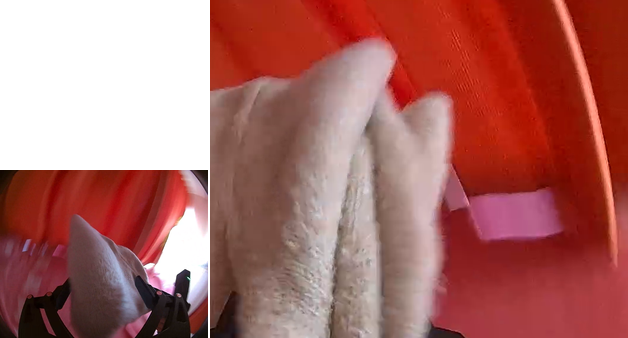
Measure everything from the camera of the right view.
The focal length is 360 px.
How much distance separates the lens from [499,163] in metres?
0.495

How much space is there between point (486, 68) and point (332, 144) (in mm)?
361

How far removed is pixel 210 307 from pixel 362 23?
412 mm

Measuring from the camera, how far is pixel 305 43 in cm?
45.5

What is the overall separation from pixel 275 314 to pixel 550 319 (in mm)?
313

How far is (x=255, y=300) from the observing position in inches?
3.46

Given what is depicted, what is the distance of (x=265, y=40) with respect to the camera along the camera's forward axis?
44.7 cm

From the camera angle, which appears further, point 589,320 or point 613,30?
point 613,30

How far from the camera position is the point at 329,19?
17.54 inches

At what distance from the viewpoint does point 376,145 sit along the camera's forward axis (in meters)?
0.123

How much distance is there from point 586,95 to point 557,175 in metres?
0.136

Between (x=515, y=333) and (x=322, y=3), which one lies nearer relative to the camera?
(x=515, y=333)

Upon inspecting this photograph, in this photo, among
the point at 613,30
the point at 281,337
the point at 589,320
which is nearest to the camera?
the point at 281,337

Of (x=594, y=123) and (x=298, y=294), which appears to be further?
(x=594, y=123)

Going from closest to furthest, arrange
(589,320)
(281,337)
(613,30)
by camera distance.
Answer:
(281,337) → (589,320) → (613,30)

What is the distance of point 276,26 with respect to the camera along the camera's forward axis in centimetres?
44.0

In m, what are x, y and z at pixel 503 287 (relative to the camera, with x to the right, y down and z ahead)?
(0.098, 0.125, 0.381)

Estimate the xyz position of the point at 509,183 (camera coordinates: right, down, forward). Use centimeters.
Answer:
(12.9, 1.7, 50.8)

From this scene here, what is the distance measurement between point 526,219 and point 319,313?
1.366 feet

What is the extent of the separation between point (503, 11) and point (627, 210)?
27.5cm

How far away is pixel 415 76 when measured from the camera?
460mm

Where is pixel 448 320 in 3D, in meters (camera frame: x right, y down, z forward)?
(0.037, 0.156, 0.362)

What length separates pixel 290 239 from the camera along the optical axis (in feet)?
0.314
